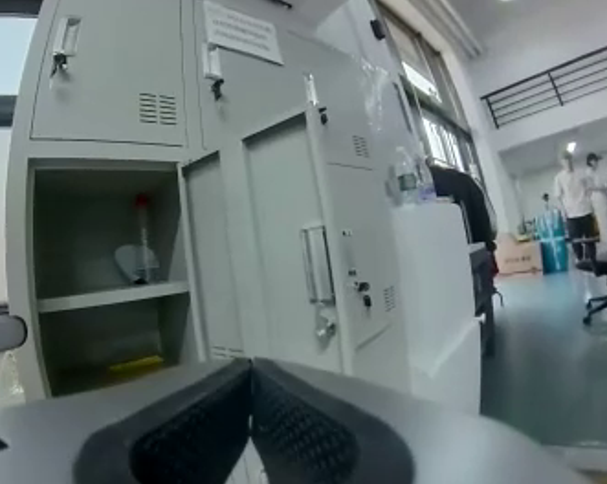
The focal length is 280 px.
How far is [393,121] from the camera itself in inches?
42.39

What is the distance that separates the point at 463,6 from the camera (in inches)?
145.36

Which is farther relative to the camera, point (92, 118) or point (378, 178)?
point (378, 178)

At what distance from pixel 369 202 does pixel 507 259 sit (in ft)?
13.37

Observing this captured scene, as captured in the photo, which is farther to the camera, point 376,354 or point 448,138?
point 448,138

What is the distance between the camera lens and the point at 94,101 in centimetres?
33.7

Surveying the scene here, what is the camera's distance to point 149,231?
0.64 m

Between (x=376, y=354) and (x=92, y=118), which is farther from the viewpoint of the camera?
(x=376, y=354)

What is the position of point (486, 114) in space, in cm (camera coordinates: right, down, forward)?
(375.8, -245.0, 490.6)

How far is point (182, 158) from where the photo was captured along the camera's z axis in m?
0.44

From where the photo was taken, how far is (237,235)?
37.7cm

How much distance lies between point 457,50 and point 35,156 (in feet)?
22.82

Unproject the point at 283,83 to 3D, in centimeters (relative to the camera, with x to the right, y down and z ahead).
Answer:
(-4.0, -39.5, 63.0)

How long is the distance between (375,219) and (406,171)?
1.047 feet

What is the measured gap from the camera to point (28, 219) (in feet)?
0.88

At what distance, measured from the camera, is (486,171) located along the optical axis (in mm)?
4539

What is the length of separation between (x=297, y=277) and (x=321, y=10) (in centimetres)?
189.0

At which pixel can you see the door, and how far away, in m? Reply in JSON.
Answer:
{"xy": [220, 248], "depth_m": 0.402}
